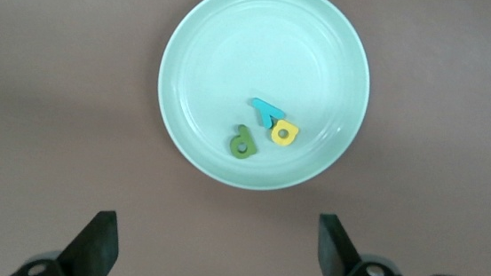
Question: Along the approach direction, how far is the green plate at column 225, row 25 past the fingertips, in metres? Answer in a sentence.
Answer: The remaining forward travel before the fingers are even with the green plate at column 225, row 25 is 0.177 m.

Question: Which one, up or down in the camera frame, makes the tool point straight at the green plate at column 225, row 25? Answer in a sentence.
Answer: To be aimed dead at the green plate at column 225, row 25, I should move in my camera view up.

